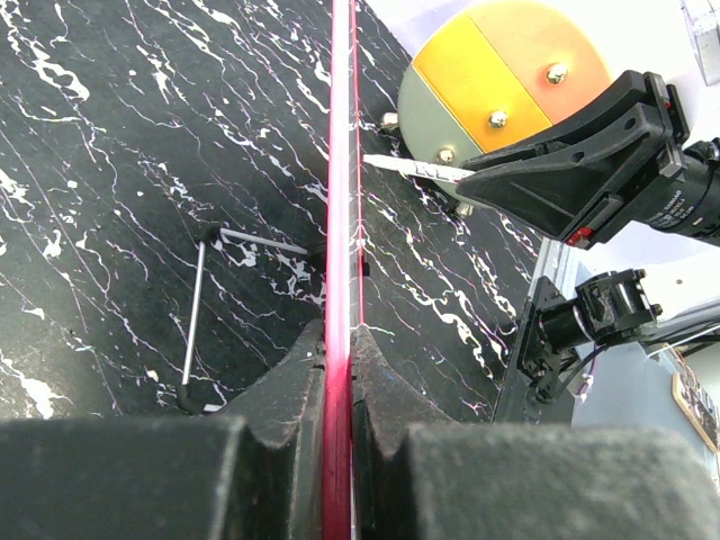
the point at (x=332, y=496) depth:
0.097 m.
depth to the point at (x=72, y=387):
0.297 m.
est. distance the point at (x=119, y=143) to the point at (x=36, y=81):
0.073 m.
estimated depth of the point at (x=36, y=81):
0.364 m.
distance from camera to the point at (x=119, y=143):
0.388 m.
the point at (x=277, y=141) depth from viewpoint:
0.508 m.
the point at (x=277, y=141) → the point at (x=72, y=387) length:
0.312 m.
